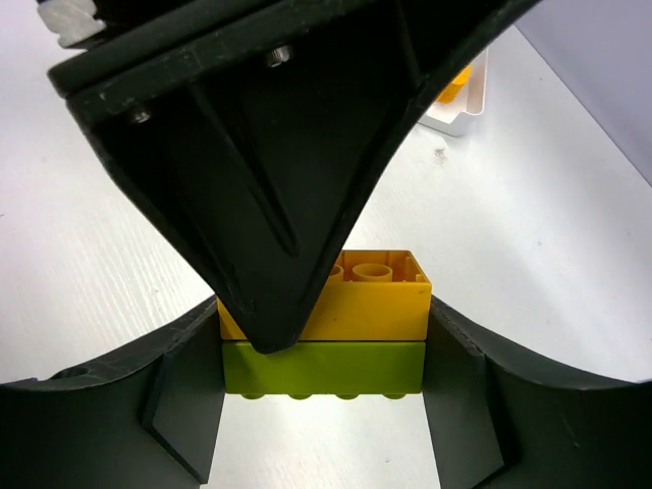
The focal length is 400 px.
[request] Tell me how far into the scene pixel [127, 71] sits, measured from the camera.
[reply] 6.7 centimetres
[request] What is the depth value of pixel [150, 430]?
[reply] 7.6 centimetres
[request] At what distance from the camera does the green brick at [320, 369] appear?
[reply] 12.7 centimetres
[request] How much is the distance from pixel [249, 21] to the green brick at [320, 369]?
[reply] 9.9 centimetres
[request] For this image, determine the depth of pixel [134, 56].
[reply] 6.6 centimetres
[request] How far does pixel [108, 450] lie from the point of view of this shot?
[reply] 6.3 centimetres
